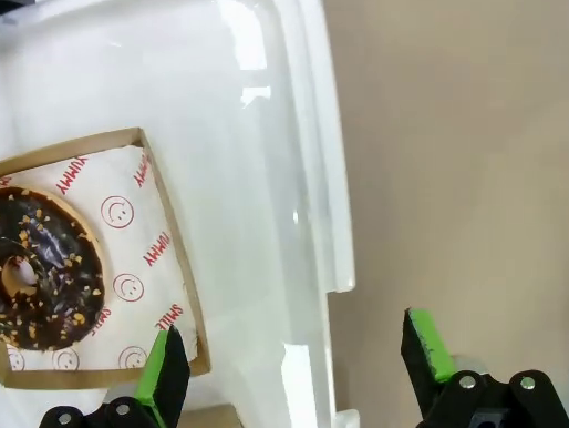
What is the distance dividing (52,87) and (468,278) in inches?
10.86

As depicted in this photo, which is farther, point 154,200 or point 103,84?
point 154,200

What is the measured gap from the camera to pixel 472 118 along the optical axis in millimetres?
216

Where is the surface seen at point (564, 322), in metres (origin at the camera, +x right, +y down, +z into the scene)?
(0.251, 0.095, 0.288)

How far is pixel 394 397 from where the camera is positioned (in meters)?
0.277

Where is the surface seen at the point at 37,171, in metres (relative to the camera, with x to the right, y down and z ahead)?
(-0.125, -0.022, 0.176)

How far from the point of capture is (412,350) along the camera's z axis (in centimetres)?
12.7

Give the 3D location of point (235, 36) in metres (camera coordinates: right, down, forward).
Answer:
(-0.023, -0.085, 0.178)

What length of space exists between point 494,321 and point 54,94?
1.059 feet

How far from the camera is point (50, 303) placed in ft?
0.575

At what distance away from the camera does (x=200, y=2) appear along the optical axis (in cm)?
16.7

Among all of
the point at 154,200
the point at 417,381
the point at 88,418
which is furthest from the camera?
the point at 154,200

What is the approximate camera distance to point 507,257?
0.828 feet

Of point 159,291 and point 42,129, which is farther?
point 159,291

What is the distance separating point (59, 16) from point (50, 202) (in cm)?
9.0

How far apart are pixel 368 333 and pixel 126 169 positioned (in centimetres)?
17.9

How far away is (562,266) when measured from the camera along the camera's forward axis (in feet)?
0.872

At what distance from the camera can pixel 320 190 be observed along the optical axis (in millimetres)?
193

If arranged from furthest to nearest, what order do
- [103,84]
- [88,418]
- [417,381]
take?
[103,84] → [417,381] → [88,418]

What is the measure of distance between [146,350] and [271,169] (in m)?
0.133

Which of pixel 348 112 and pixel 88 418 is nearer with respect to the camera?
pixel 88 418

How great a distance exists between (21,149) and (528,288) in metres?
0.350

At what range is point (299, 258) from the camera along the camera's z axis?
0.218m
